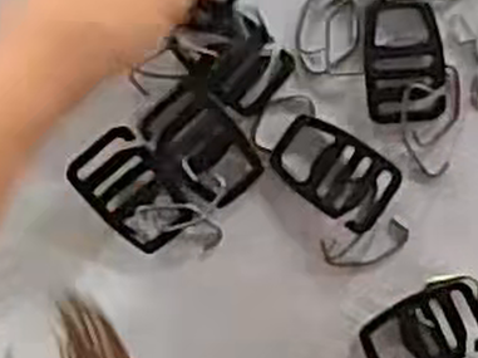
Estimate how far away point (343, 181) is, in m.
0.440
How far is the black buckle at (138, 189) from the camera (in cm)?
43.8
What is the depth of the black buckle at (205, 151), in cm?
44.0
